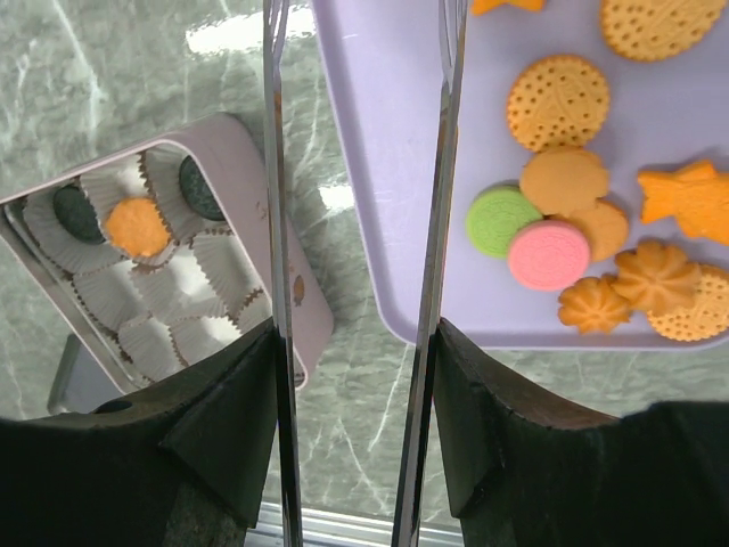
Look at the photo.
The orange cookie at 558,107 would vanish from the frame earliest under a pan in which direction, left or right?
Left.

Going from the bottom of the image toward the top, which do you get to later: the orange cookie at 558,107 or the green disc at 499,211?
The orange cookie.

